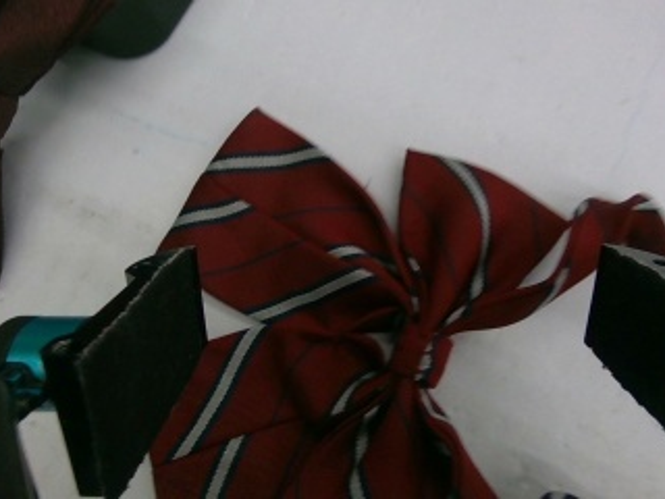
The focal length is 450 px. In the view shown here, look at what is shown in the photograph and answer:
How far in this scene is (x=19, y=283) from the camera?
0.16m

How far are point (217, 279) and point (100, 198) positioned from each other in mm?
55

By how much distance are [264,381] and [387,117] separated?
0.332ft

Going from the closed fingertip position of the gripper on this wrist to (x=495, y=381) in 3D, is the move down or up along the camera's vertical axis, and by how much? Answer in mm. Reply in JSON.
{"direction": "down", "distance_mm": 33}

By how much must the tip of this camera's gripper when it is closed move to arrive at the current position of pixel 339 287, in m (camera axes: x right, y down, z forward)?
(-0.010, 0.004, 0.031)

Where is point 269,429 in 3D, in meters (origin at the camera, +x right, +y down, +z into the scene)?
(-0.020, 0.056, 0.141)

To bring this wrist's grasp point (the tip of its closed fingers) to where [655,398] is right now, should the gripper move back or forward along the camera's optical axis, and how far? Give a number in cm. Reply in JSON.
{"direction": "back", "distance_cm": 3.5}

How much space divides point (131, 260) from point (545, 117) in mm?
155

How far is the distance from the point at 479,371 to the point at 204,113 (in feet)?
0.44

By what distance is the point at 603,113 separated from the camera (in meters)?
0.16

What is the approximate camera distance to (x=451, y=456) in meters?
0.12

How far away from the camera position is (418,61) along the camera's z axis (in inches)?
6.61

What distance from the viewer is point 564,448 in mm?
133

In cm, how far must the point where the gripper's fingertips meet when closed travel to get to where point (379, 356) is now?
3.5

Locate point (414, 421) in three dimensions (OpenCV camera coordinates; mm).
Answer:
(23, 47, 123)

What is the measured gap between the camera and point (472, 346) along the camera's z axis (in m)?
0.14

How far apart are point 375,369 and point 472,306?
1.36 inches

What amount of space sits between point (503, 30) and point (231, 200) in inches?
4.72

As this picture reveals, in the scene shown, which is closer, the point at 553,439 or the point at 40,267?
the point at 553,439

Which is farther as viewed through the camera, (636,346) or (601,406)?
(601,406)

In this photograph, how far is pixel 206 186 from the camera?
0.16m

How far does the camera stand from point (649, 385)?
0.256ft

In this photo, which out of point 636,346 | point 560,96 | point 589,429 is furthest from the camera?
point 560,96

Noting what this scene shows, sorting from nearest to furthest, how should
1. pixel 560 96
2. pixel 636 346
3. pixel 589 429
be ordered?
pixel 636 346, pixel 589 429, pixel 560 96

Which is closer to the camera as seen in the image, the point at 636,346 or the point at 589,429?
the point at 636,346

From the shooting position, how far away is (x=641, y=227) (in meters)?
0.12

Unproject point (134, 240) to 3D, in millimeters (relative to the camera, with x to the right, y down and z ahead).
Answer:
(-70, -3, 161)
